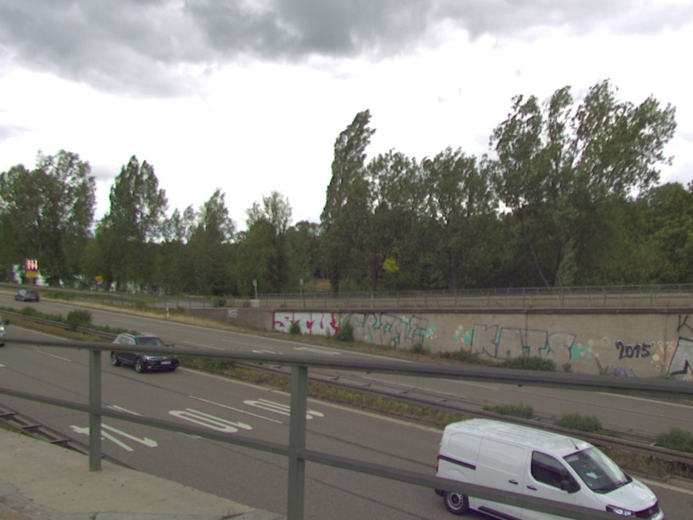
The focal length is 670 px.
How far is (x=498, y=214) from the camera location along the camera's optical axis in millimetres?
52388

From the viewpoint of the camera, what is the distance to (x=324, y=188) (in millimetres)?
69562

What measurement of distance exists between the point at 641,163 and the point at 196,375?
35045 millimetres

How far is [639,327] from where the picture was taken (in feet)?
108

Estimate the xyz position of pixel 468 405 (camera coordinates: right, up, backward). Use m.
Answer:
(4.41, -5.08, -23.78)

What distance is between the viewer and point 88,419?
2322 centimetres

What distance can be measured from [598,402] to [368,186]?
111ft

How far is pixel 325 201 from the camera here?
237ft

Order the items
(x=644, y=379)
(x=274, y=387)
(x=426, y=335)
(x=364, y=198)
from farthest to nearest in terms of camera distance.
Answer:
(x=364, y=198) → (x=426, y=335) → (x=644, y=379) → (x=274, y=387)

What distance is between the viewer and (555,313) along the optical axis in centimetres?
3643

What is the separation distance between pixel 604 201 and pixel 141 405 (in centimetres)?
3388

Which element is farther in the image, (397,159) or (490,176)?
(397,159)

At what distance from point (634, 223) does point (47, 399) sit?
42.8 m

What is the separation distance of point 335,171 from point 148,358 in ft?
97.0

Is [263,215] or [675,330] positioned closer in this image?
[675,330]

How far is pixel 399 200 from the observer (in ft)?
168

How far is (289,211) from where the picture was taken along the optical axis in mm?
79012

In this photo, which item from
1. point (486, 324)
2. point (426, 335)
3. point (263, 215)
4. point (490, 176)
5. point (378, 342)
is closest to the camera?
point (486, 324)

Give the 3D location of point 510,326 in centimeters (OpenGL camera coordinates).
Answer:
(963, -378, -3860)

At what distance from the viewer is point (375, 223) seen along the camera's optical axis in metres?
53.6

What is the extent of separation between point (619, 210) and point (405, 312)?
18239mm

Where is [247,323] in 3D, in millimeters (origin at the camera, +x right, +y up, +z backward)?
(-8282, -5230, -57993)

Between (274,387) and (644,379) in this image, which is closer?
(274,387)
